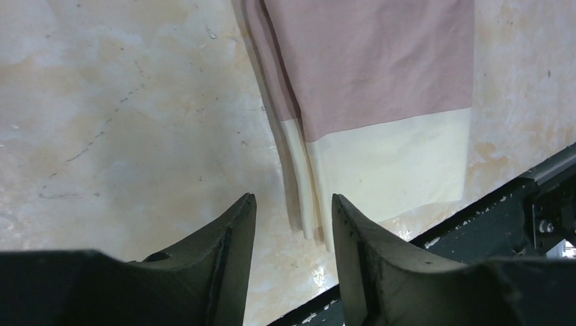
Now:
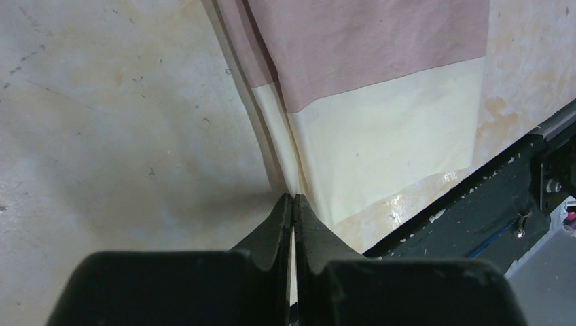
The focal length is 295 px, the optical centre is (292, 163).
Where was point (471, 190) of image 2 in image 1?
[464, 222]
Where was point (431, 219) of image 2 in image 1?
[426, 245]
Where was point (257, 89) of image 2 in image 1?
[284, 122]
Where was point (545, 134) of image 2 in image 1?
[536, 178]
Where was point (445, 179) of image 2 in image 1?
[440, 210]
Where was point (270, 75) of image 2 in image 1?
[295, 113]
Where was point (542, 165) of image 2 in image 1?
[533, 206]
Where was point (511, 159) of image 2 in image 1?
[503, 198]
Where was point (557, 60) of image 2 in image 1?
[543, 113]
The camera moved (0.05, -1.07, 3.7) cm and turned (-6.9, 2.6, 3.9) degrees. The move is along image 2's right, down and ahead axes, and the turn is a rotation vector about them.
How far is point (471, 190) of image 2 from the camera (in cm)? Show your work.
Match in image 1: (464, 222)
Lens distortion: small
Without the rotation = (464, 222) rotated by (6.9, -2.6, -3.9) degrees = (447, 174)
Shift in x = 447 - 471 = -24 px
Pixels from centre = 447 - 292 = 155 px
Depth = (focal length × move right - pixels from centre × move ahead) / shift = (295 × 0.05 - 155 × 3.7) / (-24) = (14.75 - 573.5) / (-24) = -558.75 / (-24) = 23.3 cm
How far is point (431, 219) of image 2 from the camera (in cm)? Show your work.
Match in image 1: (426, 245)
Lens distortion: small
Without the rotation = (426, 245) rotated by (6.9, -2.6, -3.9) degrees = (411, 198)
Shift in y = 198 - 219 = -21 px
Pixels from centre = 198 - 163 = 35 px
Depth = (focal length × move down - pixels from centre × move ahead) / shift = (295 × (-1.07) - 35 × 3.7) / (-21) = (-315.65 - 129.5) / (-21) = -445.15 / (-21) = 21.2 cm
